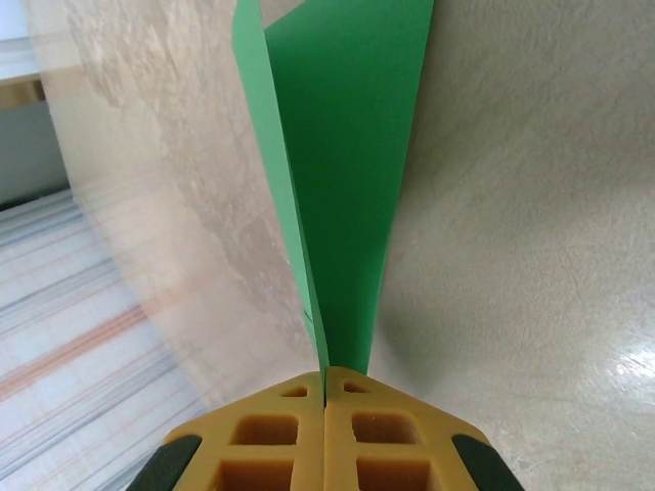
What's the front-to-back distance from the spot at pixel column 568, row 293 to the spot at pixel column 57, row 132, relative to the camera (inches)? 17.6 in
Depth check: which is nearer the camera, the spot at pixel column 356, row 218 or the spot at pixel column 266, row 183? The spot at pixel column 356, row 218
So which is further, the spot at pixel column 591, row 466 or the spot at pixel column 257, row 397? The spot at pixel column 591, row 466
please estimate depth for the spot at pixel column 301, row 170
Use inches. 4.8 in
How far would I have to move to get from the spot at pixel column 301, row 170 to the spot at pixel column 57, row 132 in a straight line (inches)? 22.6 in
